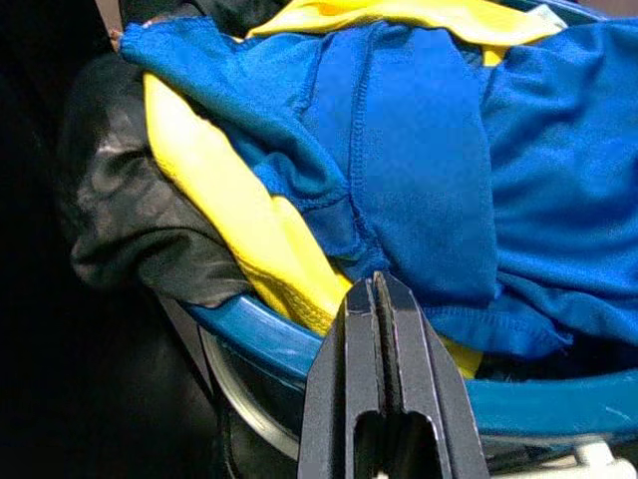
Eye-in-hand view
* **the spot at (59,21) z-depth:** 9.6 inches
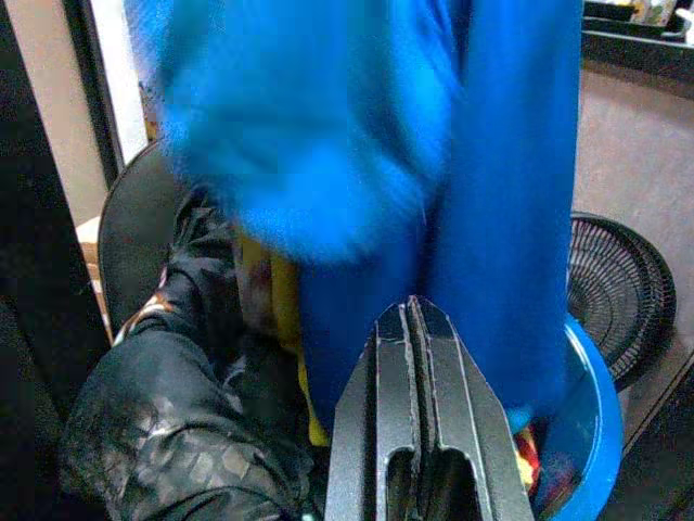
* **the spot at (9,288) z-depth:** 10.1 inches
